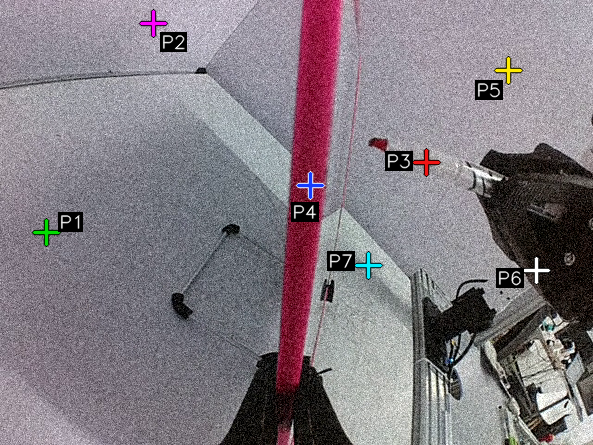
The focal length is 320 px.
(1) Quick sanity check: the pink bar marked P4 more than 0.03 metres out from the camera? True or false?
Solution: true
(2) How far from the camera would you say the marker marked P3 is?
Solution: about 0.092 metres
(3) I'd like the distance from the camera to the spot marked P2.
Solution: about 0.436 metres
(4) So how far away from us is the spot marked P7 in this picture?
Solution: about 0.614 metres
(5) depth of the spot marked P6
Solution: about 0.112 metres
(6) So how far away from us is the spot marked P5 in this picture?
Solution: about 0.520 metres
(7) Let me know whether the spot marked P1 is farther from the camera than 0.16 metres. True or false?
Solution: true
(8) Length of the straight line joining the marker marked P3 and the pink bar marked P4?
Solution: about 0.059 metres
